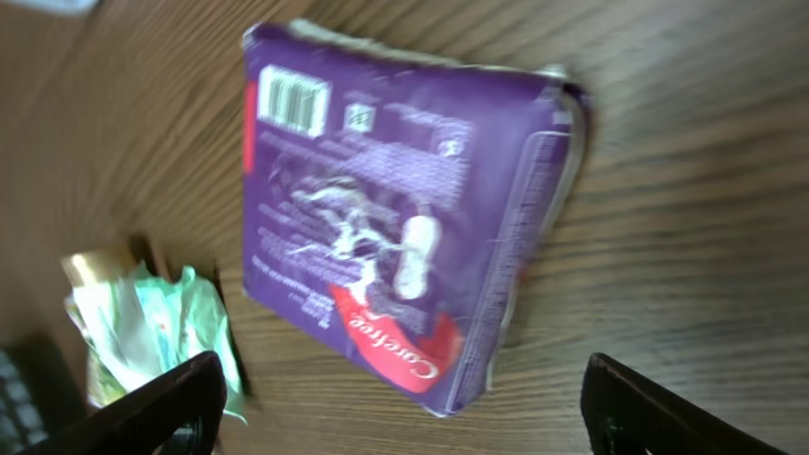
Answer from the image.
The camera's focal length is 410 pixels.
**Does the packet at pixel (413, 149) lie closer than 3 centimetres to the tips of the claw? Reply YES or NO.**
NO.

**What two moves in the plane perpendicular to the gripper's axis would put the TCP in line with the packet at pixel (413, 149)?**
Right: 0.4 centimetres / up: 3.9 centimetres.

